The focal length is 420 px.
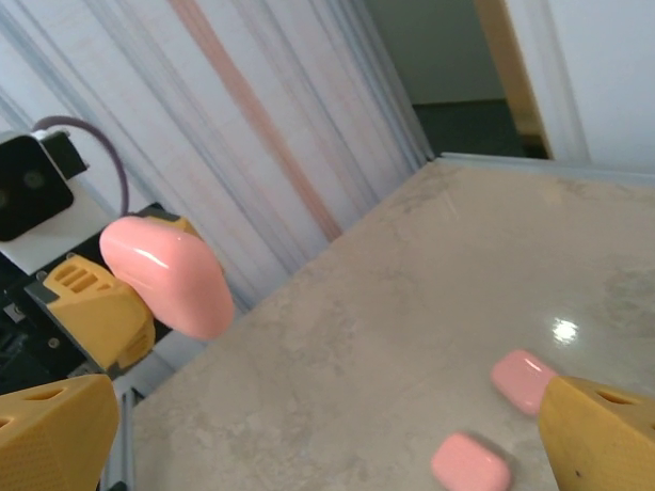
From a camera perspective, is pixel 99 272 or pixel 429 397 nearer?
pixel 99 272

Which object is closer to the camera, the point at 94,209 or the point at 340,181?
the point at 94,209

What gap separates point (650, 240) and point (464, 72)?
9.505ft

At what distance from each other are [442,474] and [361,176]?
24.07 inches

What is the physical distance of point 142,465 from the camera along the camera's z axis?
0.574 meters

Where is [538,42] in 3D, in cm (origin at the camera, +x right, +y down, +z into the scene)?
(30.1, -29.0, 59.7)

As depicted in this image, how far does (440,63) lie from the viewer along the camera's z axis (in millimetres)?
3107

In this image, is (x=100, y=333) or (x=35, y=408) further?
(x=100, y=333)

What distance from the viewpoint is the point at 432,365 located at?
0.451 metres

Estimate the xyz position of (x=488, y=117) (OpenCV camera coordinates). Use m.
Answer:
(1.087, -0.863, 2.838)

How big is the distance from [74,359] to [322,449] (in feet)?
0.986

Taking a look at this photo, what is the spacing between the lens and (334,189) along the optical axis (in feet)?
2.754

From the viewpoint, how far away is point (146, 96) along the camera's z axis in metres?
0.662

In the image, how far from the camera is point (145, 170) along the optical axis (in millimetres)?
688

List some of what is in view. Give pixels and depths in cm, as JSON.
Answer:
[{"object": "table", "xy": [396, 440], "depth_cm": 40.5}]

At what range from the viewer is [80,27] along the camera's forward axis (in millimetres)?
605

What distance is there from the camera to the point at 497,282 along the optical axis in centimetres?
49.5

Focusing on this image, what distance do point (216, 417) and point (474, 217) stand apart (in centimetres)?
46.3
